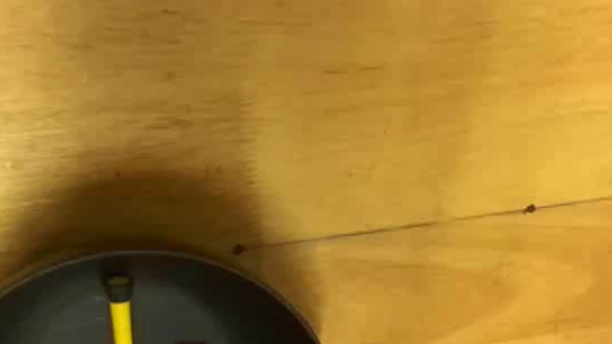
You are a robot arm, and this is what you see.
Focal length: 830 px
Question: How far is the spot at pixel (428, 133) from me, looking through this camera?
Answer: Roughly 15.0 inches

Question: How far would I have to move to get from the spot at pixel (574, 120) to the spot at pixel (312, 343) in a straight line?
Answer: Roughly 6.7 inches

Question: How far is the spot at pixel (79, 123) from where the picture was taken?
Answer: Roughly 13.4 inches

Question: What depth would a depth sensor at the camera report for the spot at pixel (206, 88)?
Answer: Roughly 13.7 inches

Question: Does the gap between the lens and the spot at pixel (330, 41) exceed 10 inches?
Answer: Yes

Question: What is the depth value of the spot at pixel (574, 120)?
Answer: Roughly 15.6 inches

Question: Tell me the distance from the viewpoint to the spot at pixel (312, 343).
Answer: Roughly 12.6 inches

